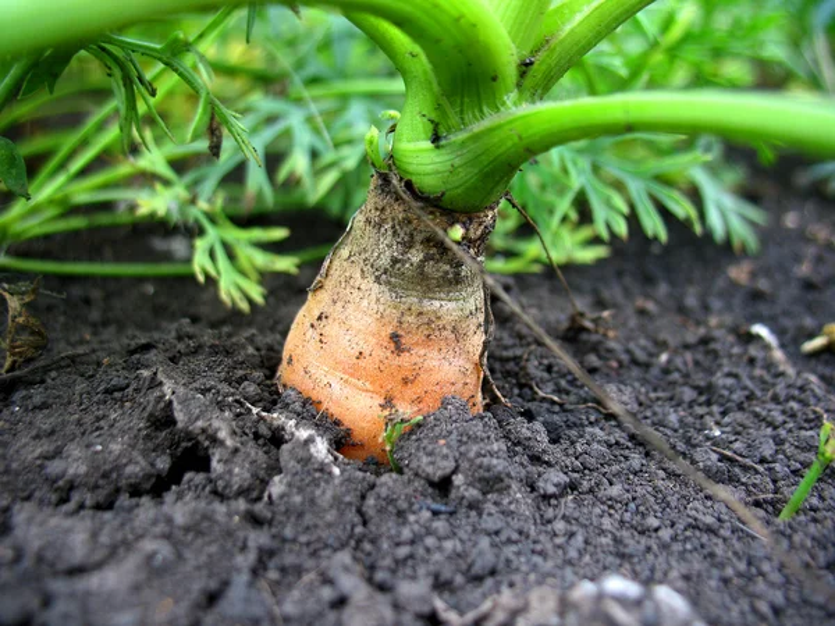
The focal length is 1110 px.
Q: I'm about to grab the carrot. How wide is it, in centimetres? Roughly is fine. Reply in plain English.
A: It measures about 4 centimeters.
